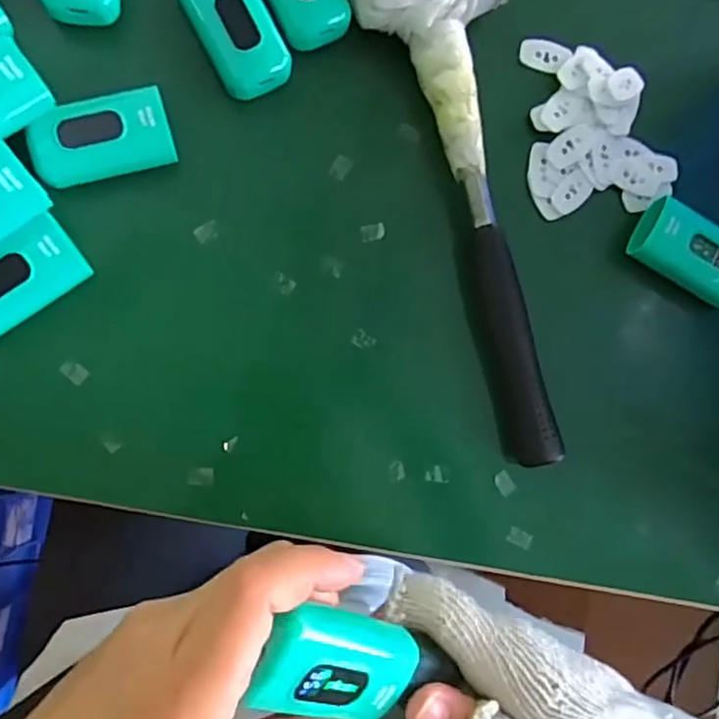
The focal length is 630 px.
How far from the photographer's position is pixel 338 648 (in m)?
0.206

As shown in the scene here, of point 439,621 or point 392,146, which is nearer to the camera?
point 439,621

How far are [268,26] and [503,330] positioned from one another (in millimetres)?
193

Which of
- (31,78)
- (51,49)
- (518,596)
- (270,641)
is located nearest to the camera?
(270,641)

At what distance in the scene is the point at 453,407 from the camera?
0.339 metres

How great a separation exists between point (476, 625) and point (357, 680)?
5.4 centimetres

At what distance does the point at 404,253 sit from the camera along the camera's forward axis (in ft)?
1.105

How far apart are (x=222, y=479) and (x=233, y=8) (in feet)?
0.766

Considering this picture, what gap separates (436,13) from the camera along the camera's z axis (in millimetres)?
318

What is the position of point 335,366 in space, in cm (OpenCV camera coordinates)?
(-1.3, 0.4, 33.0)

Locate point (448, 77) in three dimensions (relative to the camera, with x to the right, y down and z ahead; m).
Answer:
(0.045, -0.143, 0.325)

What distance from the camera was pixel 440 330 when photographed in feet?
1.110

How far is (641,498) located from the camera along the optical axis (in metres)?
0.467

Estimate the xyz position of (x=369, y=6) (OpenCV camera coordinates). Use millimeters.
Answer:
(5, -179, 323)

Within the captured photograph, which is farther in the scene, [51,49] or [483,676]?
[51,49]

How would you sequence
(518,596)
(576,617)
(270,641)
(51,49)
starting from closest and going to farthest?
(270,641)
(51,49)
(576,617)
(518,596)

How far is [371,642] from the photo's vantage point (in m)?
0.218

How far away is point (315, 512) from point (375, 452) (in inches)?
1.73

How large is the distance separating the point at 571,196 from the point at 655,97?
23.9 centimetres

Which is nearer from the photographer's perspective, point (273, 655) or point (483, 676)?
point (273, 655)

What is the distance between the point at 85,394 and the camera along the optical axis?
30.5 cm

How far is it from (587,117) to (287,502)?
26.6 cm

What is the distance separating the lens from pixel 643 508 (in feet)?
1.516
